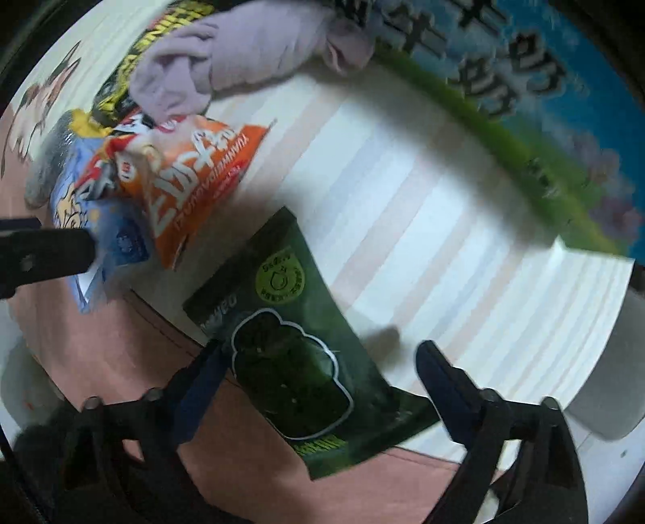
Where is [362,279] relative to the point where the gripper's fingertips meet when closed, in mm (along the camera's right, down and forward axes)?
(17, -34, -28)

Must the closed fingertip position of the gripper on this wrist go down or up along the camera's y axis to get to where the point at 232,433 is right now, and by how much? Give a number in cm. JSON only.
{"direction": "down", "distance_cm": 5.8}

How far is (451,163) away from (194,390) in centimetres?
13.6

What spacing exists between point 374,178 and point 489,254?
0.224 feet

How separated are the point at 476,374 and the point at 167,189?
180 millimetres

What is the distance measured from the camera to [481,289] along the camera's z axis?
0.338ft

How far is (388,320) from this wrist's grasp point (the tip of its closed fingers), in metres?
0.04

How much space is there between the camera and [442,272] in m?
0.10

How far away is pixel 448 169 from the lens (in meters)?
0.09

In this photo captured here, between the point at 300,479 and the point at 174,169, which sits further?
the point at 300,479

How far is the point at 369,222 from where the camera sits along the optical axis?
0.10 metres

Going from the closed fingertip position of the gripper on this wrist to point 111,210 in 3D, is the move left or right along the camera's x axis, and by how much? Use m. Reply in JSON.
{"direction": "left", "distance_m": 0.097}

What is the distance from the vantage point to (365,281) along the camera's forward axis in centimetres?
10.1

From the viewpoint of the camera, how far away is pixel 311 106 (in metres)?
0.09

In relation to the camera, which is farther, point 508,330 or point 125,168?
point 508,330

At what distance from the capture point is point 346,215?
9.6 cm

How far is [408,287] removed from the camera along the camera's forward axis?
0.10 meters

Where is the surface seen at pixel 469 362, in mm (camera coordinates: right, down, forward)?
(83, 49, 111)

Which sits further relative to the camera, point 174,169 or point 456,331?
point 456,331

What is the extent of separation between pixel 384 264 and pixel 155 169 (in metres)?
0.10

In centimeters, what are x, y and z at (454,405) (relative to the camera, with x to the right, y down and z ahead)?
(4.5, 4.4, 6.4)

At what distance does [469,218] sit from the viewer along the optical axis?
0.10m

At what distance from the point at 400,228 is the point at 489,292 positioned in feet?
0.20

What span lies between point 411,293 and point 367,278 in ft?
0.07

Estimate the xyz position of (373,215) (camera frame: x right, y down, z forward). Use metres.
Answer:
(0.023, -0.023, 0.096)
